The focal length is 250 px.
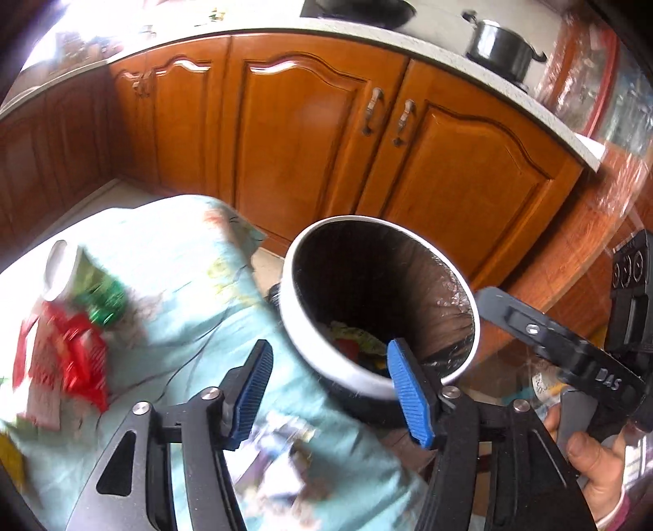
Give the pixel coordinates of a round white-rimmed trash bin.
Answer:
(294,286)

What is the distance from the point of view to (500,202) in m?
0.417

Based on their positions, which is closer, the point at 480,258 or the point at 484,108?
the point at 484,108

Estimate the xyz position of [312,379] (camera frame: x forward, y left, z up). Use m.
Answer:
(0.165, 0.012, -0.072)

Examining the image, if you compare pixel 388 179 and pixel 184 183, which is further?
pixel 184 183

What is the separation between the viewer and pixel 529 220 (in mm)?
411

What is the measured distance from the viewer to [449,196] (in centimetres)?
45.9

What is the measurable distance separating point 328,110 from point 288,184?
21.6cm

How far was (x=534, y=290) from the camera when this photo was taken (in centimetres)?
53.8

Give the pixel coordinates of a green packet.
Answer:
(106,302)

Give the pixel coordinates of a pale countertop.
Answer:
(449, 53)

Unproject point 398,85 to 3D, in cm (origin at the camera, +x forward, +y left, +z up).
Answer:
(35.9, -12.5, 34.7)

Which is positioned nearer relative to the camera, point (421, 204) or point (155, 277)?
point (155, 277)

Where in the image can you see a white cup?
(61,266)

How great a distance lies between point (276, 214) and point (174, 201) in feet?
1.408

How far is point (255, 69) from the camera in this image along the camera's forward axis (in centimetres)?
41.7

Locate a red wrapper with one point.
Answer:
[77,360]

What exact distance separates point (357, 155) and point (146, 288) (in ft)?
1.477

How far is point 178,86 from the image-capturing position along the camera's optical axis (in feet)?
1.636

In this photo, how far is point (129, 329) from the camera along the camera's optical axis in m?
0.156

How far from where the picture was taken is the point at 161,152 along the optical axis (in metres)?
0.699

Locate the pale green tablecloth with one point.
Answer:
[196, 286]

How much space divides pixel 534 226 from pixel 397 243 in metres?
0.409
